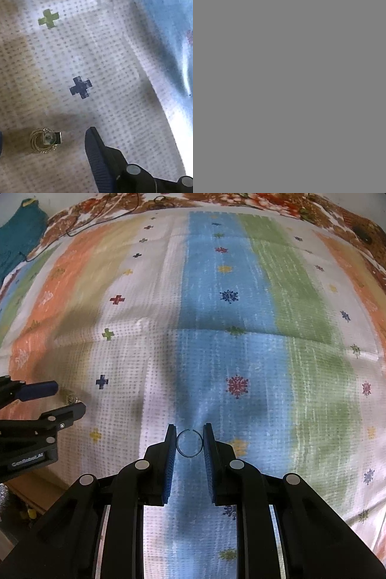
- Point <24, 77> is how far from the camera? Roughly is fine. Reply in plain English.
- It's roughly 124 mm from the lens.
- How far is point <59, 120> from me, looking through this camera? Roughly is fine. Reply in plain English.
- Close to 129 mm.
- Check which of point <127, 172> and point <183, 72> is farther from the camera. Reply in plain English.
- Point <183, 72> is more distant.
- Order point <86, 168> and point <161, 21> by distance to the camera: which is closest? Reply in plain English.
- I'd say point <86, 168>.
- How far is point <24, 77> from point <86, 168>? Roughly is fine. Reply in plain English.
- 77 mm or so.
